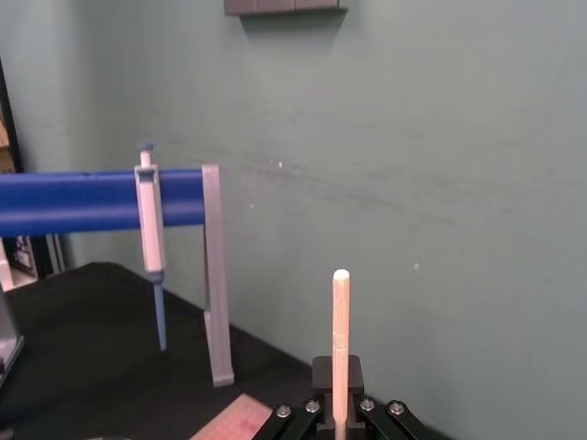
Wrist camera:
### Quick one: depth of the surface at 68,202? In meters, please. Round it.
About 0.48 meters.

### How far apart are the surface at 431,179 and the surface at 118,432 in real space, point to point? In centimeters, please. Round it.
approx 57 centimeters

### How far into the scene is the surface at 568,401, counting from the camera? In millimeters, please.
635 millimeters from the camera.

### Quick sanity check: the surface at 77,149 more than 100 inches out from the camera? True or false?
False.

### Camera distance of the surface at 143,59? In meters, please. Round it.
I'd say 1.06 meters.

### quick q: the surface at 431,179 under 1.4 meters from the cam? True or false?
True.

